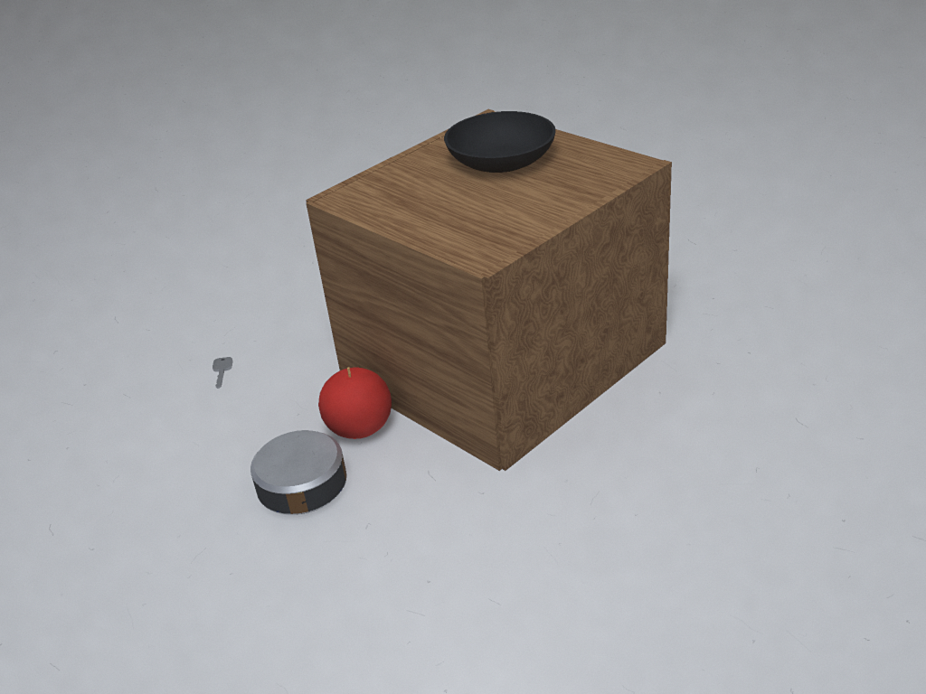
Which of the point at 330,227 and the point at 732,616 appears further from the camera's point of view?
the point at 330,227

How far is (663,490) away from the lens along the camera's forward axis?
902 millimetres

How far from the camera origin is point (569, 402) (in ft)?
3.214

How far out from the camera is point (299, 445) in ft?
3.093

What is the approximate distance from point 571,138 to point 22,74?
142.0 centimetres

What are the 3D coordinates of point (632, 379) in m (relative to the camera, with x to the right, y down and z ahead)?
(0.173, 0.034, 1.034)

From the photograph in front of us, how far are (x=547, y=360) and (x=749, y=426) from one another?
208mm

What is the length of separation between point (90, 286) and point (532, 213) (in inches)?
26.13

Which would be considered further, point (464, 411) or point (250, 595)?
point (464, 411)

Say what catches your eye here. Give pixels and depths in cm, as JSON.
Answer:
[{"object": "can", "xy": [298, 472], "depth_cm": 91.3}, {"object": "bowl", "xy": [500, 140], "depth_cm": 101.7}]

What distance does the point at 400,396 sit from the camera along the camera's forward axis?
100.8cm

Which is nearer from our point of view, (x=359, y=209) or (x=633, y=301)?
(x=359, y=209)

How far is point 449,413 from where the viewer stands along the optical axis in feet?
3.134

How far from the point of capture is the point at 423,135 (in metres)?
1.579

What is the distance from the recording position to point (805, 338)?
1.065 meters

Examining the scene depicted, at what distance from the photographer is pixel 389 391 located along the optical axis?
3.244ft

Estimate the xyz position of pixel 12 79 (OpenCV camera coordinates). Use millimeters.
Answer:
(-882, -525, 1979)

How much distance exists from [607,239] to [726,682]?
0.396m
